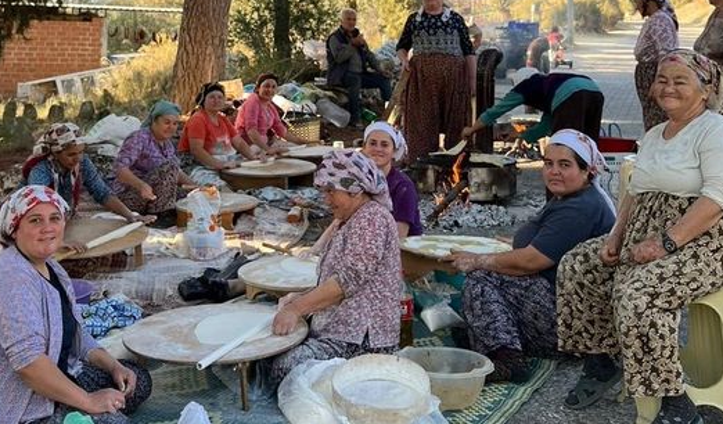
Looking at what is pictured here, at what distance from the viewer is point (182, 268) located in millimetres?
6143

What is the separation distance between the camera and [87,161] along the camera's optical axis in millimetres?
6281

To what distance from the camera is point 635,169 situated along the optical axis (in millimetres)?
4053

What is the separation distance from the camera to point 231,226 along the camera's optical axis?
23.4ft

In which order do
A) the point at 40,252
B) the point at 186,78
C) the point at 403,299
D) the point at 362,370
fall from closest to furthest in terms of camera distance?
the point at 40,252 → the point at 362,370 → the point at 403,299 → the point at 186,78

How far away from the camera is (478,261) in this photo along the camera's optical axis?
4.67 meters

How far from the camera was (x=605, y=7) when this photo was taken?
50812mm

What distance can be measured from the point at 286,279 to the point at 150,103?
7098 mm

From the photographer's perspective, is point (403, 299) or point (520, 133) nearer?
point (403, 299)

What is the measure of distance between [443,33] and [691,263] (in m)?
5.46

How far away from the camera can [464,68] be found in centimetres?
892

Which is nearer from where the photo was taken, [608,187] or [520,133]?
[608,187]

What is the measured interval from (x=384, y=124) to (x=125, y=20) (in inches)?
888

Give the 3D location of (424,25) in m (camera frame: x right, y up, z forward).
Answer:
(0.58, 1.70, 8.87)

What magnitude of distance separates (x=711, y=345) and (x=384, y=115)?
7.58 metres

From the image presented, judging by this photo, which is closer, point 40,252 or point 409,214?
point 40,252

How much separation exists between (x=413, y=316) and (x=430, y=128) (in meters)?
4.14

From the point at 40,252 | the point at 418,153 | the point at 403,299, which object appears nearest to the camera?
the point at 40,252

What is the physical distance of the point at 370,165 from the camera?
13.6ft

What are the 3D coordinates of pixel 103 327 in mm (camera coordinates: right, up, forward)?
(-1277, -572, 4778)

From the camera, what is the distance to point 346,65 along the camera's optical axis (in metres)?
13.1

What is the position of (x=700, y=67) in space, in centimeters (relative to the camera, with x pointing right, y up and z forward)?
(132, 56, 382)

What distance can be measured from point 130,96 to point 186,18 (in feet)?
9.24
